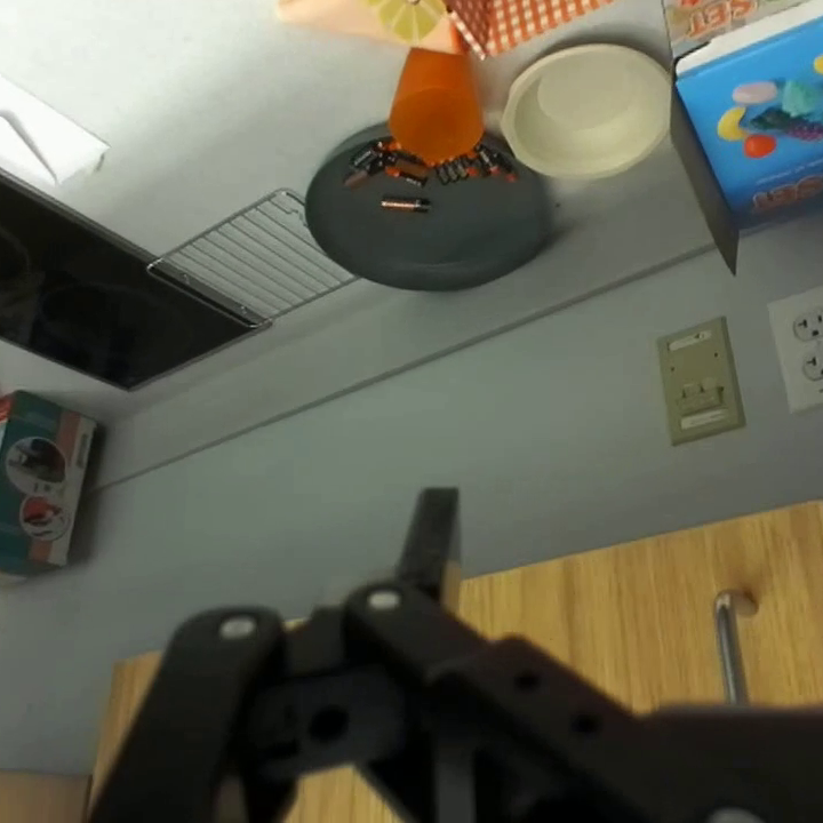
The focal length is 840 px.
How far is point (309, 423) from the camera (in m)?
1.084
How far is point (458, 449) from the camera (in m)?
0.926
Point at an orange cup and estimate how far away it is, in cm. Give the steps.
Pixel: (434, 121)
Opposite edges: (393, 102), (481, 113)
Size in pixels = √((481 - 393)² + (113 - 102)²) = 89 px
Real size ≈ 7.3 cm
Depth = focal length × real size / size in pixels = 840 × 7.3 / 89 = 68.9 cm
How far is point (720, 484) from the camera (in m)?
0.742
